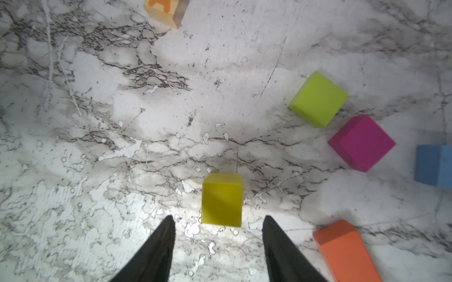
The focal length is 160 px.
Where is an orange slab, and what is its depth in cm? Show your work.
Pixel: (338, 239)
Endpoints: (328, 266), (365, 248)
Apparent size = √((365 - 328)² + (266 - 248)²) = 41 px
True size ≈ 3.0 cm
Distance = focal length · true size / apparent size = 160 · 3.0 / 41 = 11.7 cm
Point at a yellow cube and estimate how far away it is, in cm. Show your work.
Pixel: (222, 186)
Endpoints: (202, 199), (242, 200)
Apparent size = √((242 - 202)² + (200 - 199)²) = 40 px
True size ≈ 2.8 cm
Distance = focal length · true size / apparent size = 160 · 2.8 / 40 = 11.2 cm
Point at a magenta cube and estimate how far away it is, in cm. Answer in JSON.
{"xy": [361, 143], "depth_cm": 12.0}
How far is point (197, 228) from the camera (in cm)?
14.6
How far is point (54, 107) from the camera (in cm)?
16.3
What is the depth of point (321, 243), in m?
0.124
